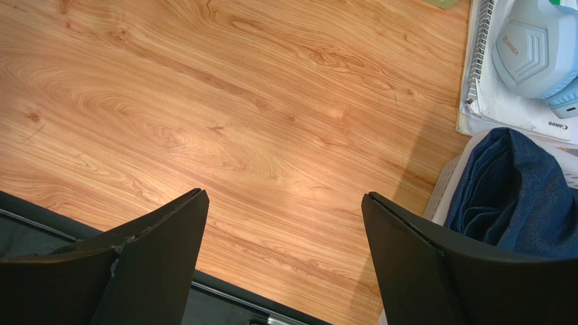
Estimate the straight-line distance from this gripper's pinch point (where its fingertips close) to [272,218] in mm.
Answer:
293

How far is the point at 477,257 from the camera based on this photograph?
66 mm

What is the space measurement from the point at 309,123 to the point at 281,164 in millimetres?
74

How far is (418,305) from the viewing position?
3.40 inches

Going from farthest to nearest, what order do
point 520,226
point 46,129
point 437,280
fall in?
point 46,129
point 520,226
point 437,280

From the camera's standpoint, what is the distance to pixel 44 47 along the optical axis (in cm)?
41.8

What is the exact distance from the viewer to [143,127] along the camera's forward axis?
16.74 inches

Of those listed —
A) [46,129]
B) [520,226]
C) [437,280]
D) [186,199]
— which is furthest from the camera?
[46,129]

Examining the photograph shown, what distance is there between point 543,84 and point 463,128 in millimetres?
105

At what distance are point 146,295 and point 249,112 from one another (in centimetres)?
36.2

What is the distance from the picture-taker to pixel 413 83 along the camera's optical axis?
1.445 ft

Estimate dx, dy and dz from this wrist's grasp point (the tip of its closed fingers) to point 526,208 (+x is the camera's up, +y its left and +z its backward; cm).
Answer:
(-2.7, -22.5, -11.9)

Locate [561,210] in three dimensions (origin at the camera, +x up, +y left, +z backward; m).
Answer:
(-0.056, -0.312, -0.326)

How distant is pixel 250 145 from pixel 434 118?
11.08 inches

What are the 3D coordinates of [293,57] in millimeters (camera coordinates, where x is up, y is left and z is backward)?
(155, -12, -433)

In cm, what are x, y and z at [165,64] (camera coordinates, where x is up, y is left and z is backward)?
(14.3, 17.7, -42.6)

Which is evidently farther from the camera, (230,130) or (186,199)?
(230,130)

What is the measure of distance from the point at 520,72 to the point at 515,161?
0.521ft

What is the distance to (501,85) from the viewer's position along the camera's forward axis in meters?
0.427

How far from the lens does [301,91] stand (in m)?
0.434

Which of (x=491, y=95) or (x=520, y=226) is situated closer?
(x=520, y=226)

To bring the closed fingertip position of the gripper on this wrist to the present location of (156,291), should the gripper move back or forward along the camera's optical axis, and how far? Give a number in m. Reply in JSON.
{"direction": "back", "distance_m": 0.056}

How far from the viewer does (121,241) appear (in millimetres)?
81

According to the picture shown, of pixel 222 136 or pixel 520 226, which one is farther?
pixel 222 136

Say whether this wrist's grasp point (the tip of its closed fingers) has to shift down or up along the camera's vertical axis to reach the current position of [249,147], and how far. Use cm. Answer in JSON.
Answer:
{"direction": "up", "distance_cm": 3.7}

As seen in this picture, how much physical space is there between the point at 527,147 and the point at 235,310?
42.0 cm

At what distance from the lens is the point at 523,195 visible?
27.0cm
